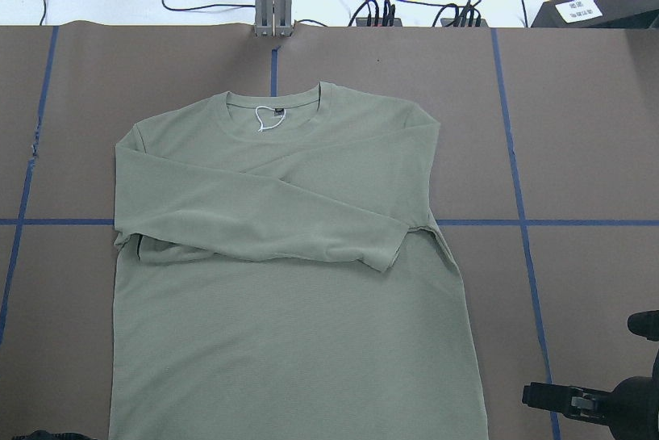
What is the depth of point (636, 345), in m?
0.831
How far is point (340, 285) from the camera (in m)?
0.860
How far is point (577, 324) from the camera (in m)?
0.847
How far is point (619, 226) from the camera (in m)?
0.901
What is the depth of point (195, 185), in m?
0.916
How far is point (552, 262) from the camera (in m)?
0.881
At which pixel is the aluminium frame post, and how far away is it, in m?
(273, 17), 0.990 m
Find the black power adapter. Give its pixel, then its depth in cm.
(552, 13), 111.4 cm
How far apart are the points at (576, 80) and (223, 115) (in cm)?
62.8
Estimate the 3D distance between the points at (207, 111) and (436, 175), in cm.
40.2
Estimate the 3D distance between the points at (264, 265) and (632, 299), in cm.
56.2
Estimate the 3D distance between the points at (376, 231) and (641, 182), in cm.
45.9
